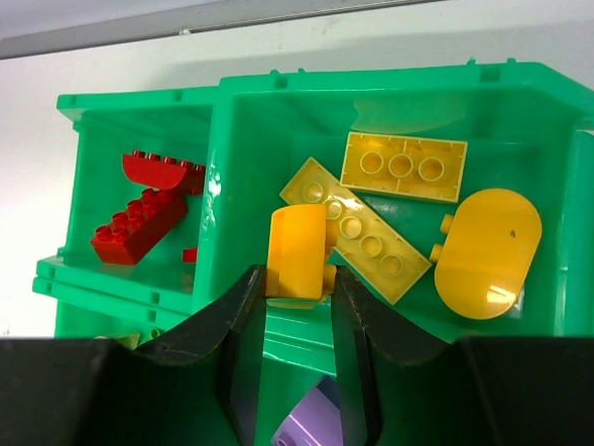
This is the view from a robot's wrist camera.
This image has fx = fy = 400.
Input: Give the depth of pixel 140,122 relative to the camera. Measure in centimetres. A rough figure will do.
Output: 27 centimetres
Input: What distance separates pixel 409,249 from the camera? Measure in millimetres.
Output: 219 millimetres
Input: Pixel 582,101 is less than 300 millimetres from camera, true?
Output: Yep
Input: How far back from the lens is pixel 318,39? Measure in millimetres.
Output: 268 millimetres
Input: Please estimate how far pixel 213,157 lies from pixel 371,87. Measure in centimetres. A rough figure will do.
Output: 8 centimetres
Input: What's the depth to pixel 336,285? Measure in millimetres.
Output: 127 millimetres
